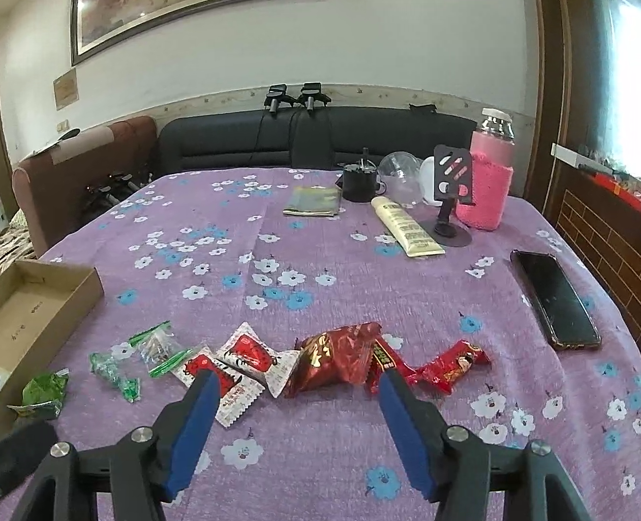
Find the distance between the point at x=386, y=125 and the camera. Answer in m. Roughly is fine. Around 1.32 m.
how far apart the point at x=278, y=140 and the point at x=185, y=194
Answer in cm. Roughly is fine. About 94 cm.
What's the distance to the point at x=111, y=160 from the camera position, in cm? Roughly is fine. Close to 125 cm.
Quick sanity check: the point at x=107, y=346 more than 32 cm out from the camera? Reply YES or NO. NO
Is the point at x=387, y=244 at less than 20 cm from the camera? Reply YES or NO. NO
